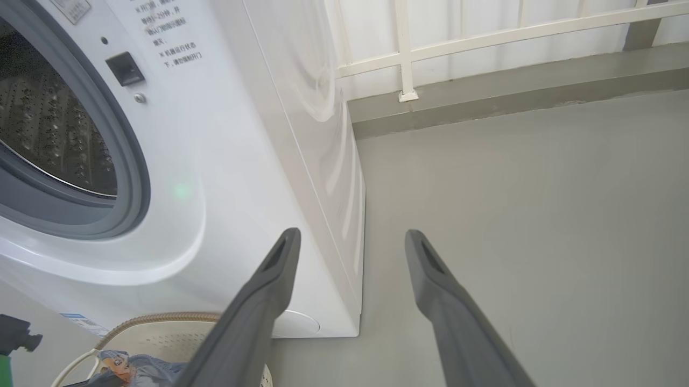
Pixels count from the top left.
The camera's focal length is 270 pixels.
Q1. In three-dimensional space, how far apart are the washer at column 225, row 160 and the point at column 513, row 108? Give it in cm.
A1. 97.4

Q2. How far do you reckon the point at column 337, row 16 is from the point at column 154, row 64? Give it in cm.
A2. 77.2

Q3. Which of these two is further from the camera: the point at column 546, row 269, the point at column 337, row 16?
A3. point at column 337, row 16

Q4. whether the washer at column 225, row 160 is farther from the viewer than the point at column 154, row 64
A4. yep

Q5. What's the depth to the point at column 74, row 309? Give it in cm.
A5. 45.8

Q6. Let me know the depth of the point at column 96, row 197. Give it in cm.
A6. 35.9

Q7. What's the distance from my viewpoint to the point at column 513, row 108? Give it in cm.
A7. 87.0

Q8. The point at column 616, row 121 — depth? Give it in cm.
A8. 72.3

